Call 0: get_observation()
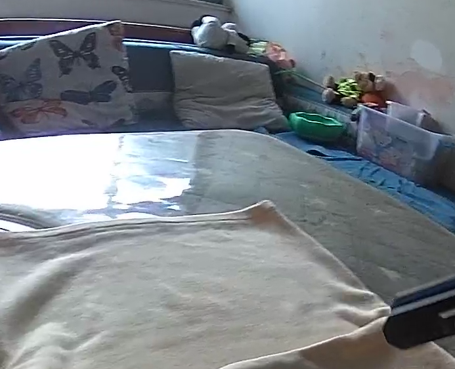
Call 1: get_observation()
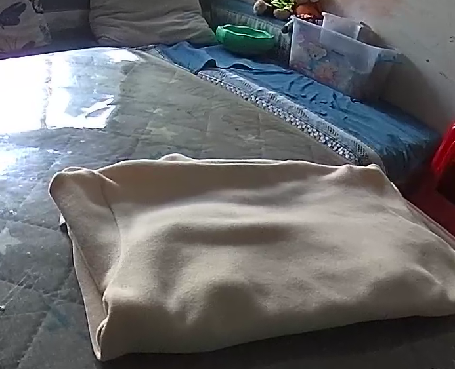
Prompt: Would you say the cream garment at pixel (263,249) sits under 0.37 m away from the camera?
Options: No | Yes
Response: Yes

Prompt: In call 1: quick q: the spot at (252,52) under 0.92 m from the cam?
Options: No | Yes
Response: No

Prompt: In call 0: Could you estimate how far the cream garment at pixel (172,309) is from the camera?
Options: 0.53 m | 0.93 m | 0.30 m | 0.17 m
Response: 0.30 m

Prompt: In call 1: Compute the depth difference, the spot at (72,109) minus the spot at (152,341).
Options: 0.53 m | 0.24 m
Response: 0.24 m

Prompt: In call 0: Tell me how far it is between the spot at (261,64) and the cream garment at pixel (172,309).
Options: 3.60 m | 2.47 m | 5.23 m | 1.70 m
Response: 2.47 m

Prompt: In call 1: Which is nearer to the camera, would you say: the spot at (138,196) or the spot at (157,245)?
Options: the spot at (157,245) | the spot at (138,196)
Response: the spot at (157,245)

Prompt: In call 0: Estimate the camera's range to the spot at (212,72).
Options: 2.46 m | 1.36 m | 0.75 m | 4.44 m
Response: 2.46 m

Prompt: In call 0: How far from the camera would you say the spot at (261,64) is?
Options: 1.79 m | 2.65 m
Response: 2.65 m

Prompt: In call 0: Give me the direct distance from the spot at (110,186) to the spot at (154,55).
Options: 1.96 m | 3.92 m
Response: 1.96 m

